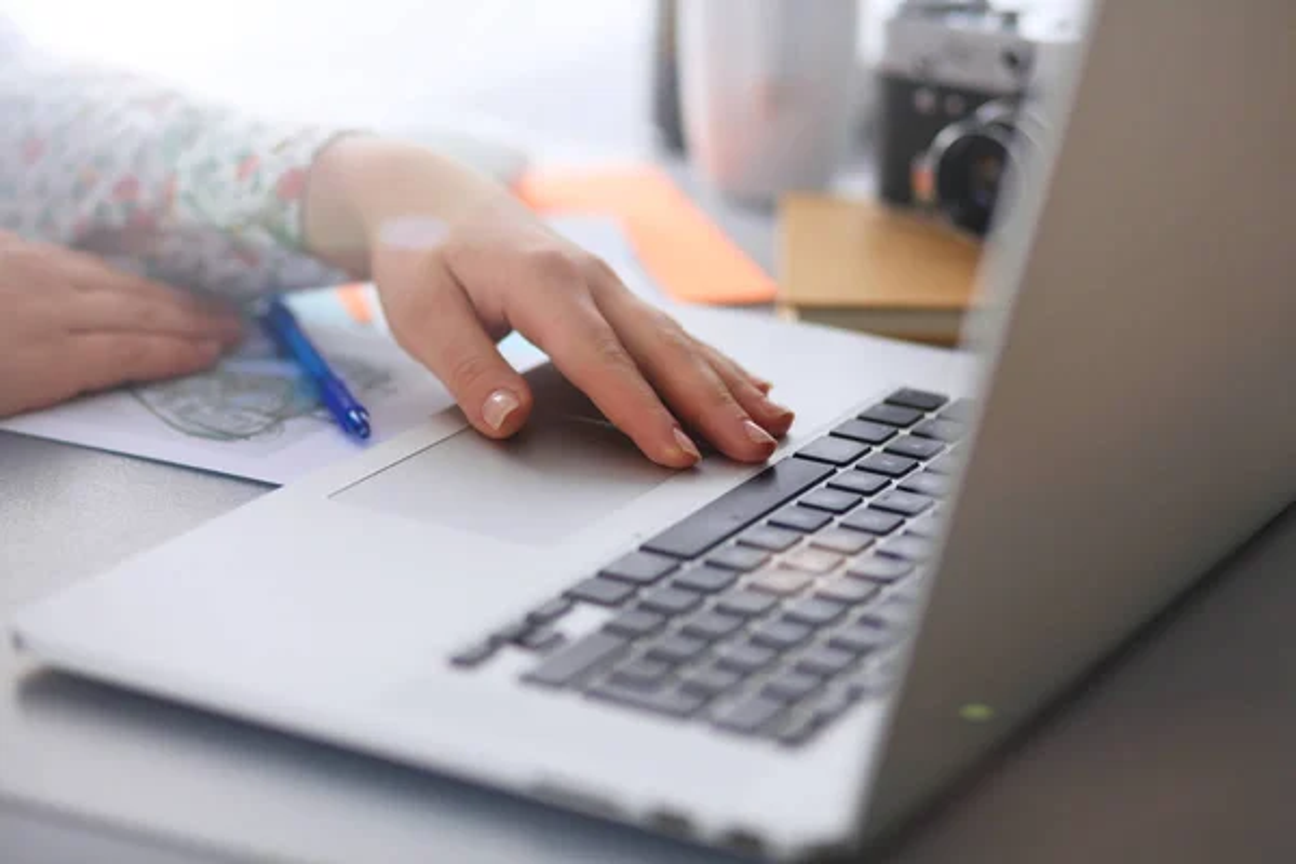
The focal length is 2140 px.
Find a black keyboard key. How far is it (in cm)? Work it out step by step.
Position in the image: (737, 508)
Edge pixels: (651, 551), (826, 465)
Size in pixels = √((826 - 651)² + (551 - 465)²) = 195 px
Physical size ≈ 6.4 cm
Distance = focal length · physical size / size in pixels = 2140 · 6.4 / 195 = 70.2 cm
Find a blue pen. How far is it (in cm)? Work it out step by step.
Position in the image: (316, 370)
Edge pixels: (268, 305), (366, 437)
Size in pixels = √((366 - 268)² + (437 - 305)²) = 164 px
Physical size ≈ 6.4 cm
Distance = focal length · physical size / size in pixels = 2140 · 6.4 / 164 = 83.5 cm
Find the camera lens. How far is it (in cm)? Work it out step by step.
Position in the image: (973, 178)
Edge pixels: (960, 225), (988, 128)
Size in pixels = √((988 - 960)² + (225 - 128)²) = 101 px
Physical size ≈ 4.9 cm
Distance = focal length · physical size / size in pixels = 2140 · 4.9 / 101 = 103.8 cm
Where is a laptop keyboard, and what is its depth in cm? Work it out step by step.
Position in the image: (765, 588)
Edge pixels: (454, 666), (964, 428)
Size in pixels = √((964 - 454)² + (666 - 428)²) = 563 px
Physical size ≈ 16.8 cm
Distance = focal length · physical size / size in pixels = 2140 · 16.8 / 563 = 63.9 cm
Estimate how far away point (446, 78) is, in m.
1.490
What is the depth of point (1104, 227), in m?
0.559
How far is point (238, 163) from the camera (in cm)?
91.9
